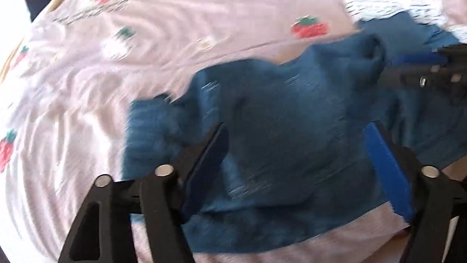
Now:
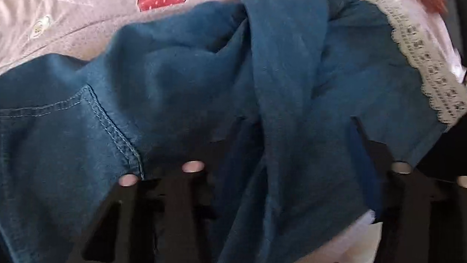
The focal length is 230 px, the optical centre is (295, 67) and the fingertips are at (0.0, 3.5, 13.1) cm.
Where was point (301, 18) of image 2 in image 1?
[408, 43]
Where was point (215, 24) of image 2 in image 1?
[364, 47]
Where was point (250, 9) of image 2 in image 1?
[382, 36]
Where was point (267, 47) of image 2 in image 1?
[398, 58]
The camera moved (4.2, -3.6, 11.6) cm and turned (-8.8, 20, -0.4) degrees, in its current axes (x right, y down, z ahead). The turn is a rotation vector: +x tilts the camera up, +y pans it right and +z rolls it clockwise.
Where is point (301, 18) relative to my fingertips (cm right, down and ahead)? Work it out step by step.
Same point in image 1: (408, 43)
Lens distortion: too large to triangulate
Estimated depth ≈ 19.1 cm
Right of the camera = (x - centre x) · depth / focal length = (301 - 295) · 19.1 / 230 = 0.5 cm
Down from the camera = (y - centre y) · depth / focal length = (18 - 67) · 19.1 / 230 = -4.1 cm
From the fingertips = (right, down, depth) - fingertips = (0.5, -4.1, 19.1) - (0.0, 3.5, 13.1) = (0.5, -7.6, 6.0) cm
Would the fingertips close on that exact spot? no
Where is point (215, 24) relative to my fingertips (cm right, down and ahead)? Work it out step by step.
Same point in image 1: (364, 47)
Lens distortion: too large to triangulate
Estimated depth ≈ 14.8 cm
Right of the camera ≈ -5.5 cm
Down from the camera ≈ -2.9 cm
From the fingertips = (right, down, depth) - fingertips = (-5.5, -2.9, 14.8) - (0.0, 3.5, 13.1) = (-5.5, -6.4, 1.7) cm
Would the fingertips close on that exact spot? no
